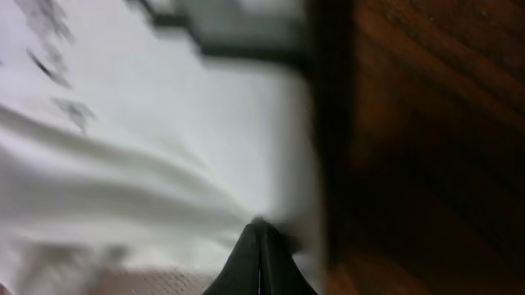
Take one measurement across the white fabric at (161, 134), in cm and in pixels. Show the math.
Real span ~ 9.5 cm
Endpoints: (161, 35), (161, 267)
Span in pixels = 267 - 35 = 232 px
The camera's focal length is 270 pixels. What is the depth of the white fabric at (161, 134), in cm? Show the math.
Depth = focal length * real span / span in pixels = 270 * 9.5 / 232 = 11.1 cm
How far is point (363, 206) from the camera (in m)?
0.089
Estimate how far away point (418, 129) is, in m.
0.081
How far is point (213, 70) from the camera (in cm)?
8.9
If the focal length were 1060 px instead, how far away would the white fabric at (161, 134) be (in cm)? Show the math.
Depth = focal length * real span / span in pixels = 1060 * 9.5 / 232 = 43.4 cm
